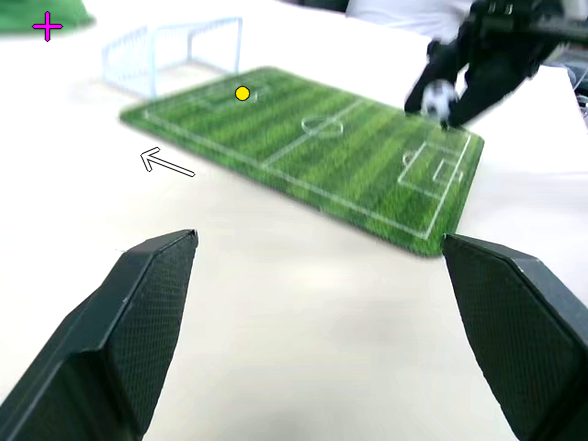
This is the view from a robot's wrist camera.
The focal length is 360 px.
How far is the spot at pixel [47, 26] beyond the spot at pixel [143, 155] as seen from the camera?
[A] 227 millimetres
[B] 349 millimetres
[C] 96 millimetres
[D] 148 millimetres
D
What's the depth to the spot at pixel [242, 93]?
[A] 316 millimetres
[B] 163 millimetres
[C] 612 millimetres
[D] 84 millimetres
A
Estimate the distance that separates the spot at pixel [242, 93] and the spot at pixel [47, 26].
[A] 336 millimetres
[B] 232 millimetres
B
